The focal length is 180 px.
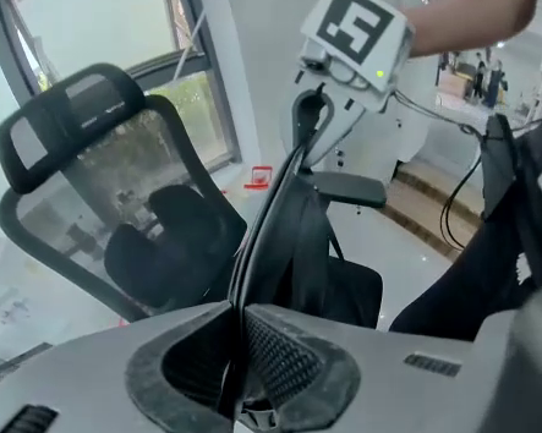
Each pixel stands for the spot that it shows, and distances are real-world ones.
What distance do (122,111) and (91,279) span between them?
39.7 centimetres

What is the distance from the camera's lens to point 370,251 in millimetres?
1108

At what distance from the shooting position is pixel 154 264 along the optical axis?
1.272ft

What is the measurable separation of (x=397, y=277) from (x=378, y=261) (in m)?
0.14

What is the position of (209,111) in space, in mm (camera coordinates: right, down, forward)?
(-362, -665, 1020)

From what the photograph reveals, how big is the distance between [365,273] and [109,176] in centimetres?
71.8

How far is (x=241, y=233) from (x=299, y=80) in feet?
1.66

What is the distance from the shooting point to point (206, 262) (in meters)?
0.52

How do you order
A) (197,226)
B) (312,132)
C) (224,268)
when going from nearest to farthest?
(312,132)
(197,226)
(224,268)

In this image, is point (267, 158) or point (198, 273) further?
point (267, 158)

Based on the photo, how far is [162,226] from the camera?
0.41 meters

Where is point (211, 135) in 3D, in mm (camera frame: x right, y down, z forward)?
(-381, -545, 1114)

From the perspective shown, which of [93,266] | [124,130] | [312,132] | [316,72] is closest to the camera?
[316,72]

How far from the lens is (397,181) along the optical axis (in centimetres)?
131.7

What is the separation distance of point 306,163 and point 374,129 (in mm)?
875

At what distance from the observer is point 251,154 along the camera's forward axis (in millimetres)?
1074

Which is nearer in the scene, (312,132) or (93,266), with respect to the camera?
(312,132)

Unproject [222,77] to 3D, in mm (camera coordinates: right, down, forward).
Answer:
(-232, -754, 830)

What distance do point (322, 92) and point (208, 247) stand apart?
0.48 metres

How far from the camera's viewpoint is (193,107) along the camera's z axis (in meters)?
0.95

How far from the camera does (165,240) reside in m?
0.41

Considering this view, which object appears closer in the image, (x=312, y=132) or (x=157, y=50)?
(x=312, y=132)

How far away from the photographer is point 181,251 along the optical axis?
450mm
